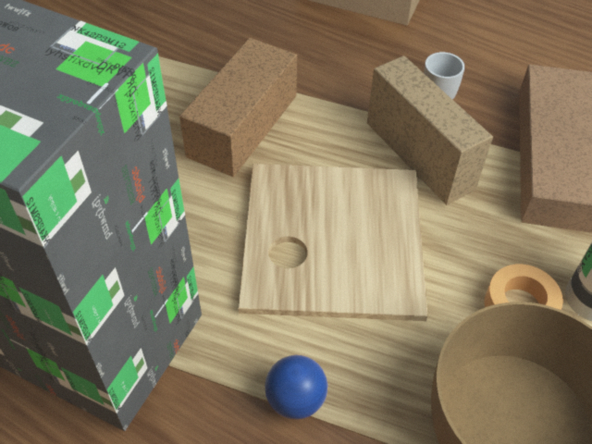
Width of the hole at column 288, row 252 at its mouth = 3.1 cm
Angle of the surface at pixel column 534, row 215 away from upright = 0 degrees
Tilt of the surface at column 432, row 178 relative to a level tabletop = 90 degrees
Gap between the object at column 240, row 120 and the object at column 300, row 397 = 19.1 cm
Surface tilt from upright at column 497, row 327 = 6 degrees
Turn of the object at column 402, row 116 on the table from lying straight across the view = 57 degrees
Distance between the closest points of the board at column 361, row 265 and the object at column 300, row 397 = 4.8 cm
